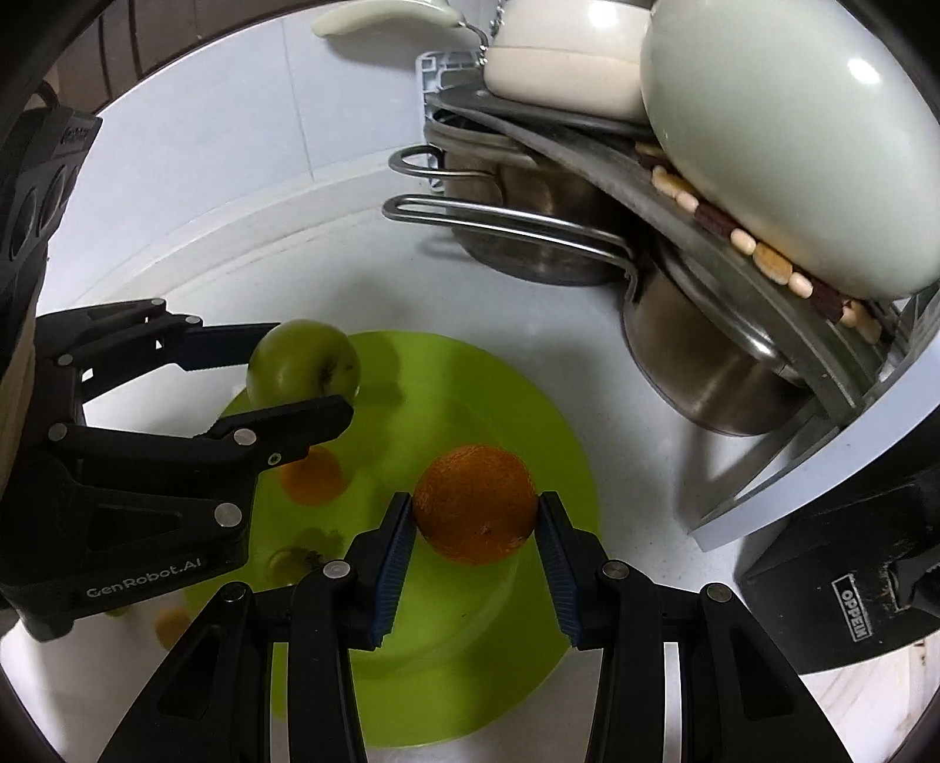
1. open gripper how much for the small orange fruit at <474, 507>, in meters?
0.038 meters
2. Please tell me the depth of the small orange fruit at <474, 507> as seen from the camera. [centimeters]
10.2 centimeters
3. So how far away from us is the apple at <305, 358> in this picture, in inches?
4.8 inches
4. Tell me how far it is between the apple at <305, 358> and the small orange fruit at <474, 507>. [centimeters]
8.0 centimeters
